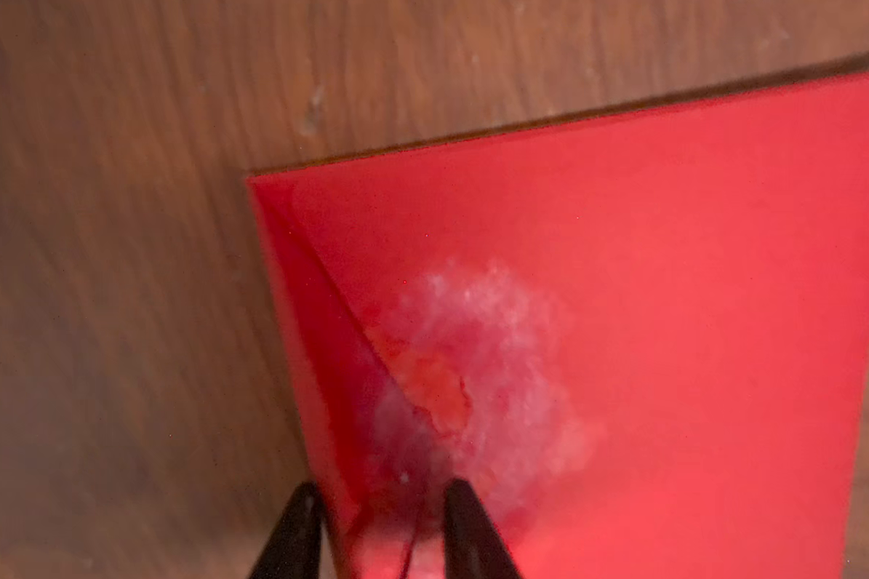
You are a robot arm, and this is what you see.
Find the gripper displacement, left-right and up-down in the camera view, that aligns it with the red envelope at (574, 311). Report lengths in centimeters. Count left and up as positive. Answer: [-3.4, 3.5]
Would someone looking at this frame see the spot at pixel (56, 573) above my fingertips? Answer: no
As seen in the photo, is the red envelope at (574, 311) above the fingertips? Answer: yes
